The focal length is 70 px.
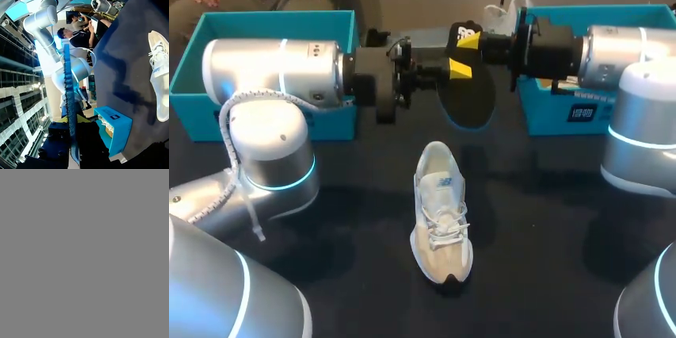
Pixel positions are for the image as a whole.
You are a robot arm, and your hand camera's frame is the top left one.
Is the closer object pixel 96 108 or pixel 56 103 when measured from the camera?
pixel 96 108

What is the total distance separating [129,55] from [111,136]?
67.5 cm

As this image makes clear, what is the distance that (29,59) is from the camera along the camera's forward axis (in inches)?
185.74

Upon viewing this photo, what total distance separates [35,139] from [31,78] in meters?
5.36

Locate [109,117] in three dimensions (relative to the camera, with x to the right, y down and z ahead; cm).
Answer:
(17.5, 21.1, 44.0)

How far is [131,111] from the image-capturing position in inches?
14.23

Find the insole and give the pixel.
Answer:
(68,95)

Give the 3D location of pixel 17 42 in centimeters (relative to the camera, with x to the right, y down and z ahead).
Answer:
(-470.9, -319.8, 311.2)

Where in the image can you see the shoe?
(164, 81)

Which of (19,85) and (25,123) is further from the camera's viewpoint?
(19,85)

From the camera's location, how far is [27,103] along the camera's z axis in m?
4.24

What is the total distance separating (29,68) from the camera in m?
4.58

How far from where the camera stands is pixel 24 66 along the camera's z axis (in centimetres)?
403.3

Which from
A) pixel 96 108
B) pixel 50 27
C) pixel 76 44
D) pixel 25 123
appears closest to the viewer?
pixel 96 108

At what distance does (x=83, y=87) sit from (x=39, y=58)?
136.4cm

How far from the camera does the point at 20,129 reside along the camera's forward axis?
2.71 metres

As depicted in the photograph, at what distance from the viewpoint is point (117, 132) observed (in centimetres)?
31.4

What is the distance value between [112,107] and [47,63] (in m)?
1.80

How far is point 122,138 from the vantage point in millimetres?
325
